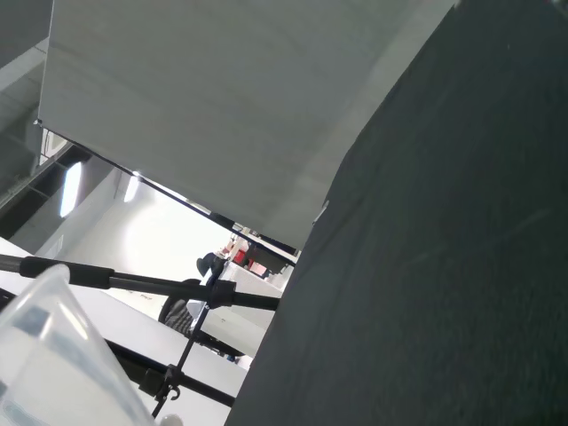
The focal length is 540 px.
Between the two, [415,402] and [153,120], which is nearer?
[415,402]

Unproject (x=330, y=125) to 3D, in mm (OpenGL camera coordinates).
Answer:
(128, 258, -1580)

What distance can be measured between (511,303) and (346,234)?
1.144 ft

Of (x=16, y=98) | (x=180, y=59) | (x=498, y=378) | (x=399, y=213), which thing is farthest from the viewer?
(x=16, y=98)

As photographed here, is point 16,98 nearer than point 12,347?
No

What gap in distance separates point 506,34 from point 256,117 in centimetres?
126.5

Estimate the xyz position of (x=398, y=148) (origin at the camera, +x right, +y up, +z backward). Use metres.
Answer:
(0.111, 0.065, -0.537)

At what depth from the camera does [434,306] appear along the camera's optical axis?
257 millimetres

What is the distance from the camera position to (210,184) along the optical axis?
196.3cm

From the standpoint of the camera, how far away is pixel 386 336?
29.3 centimetres

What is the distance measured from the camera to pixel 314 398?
1.162ft

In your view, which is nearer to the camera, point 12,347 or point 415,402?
point 12,347

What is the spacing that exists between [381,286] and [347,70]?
1140mm

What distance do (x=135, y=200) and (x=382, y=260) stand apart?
249.58 inches

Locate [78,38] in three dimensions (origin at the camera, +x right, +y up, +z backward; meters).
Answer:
(-0.587, 0.497, -1.546)

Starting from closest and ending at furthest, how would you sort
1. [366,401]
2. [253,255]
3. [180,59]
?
[366,401], [180,59], [253,255]

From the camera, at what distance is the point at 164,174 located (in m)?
1.98

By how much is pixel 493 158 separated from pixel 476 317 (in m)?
0.11

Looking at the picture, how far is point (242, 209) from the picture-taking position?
6.707 feet

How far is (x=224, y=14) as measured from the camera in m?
1.35

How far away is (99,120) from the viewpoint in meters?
1.82

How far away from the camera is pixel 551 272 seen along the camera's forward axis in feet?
0.60

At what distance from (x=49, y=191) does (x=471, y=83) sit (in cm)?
631.4
